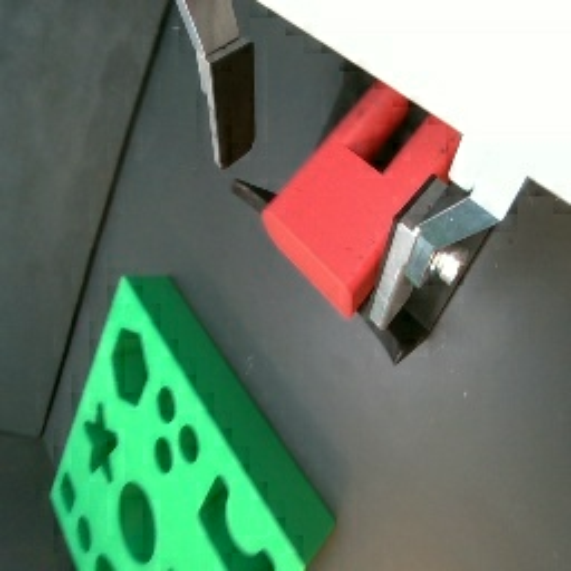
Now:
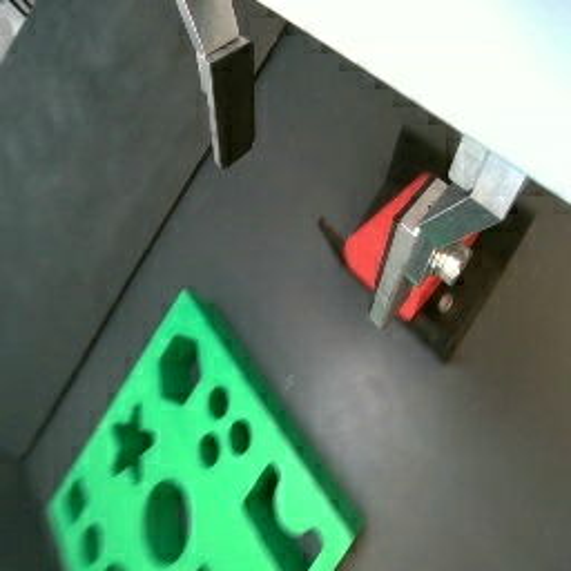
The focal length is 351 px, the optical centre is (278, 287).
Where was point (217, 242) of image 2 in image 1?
[165, 201]
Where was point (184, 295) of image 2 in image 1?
[123, 283]
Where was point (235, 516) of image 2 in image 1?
[192, 526]
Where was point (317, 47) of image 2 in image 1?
out of view
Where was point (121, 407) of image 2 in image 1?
[87, 404]
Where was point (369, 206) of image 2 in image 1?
[325, 128]
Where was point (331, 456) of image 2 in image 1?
[298, 447]
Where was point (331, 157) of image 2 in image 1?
[276, 65]
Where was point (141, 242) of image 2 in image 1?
[93, 213]
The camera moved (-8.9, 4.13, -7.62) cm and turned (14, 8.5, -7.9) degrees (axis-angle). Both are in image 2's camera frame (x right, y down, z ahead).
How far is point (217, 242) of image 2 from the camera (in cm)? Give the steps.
In image 1: (165, 201)
Lens distortion: small, but non-square pixels can throw off triangulation
Depth by eye: about 41.6 cm
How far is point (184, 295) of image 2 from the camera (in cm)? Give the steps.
In image 1: (123, 283)
Lens distortion: small
With the camera's turn undone = (123, 283) rotated by (-14, -8.5, 7.9) degrees = (48, 346)
Parallax in x = 48 - 184 = -136 px
Pixels from centre = 48 - 278 = -230 px
Depth = (focal length * move right - pixels from centre * move ahead) / parallax = (351 * (-8.9) - (-230) * (-7.62)) / (-136) = (-3123.9 - 1752.6) / (-136) = -4876.5 / (-136) = 35.9 cm
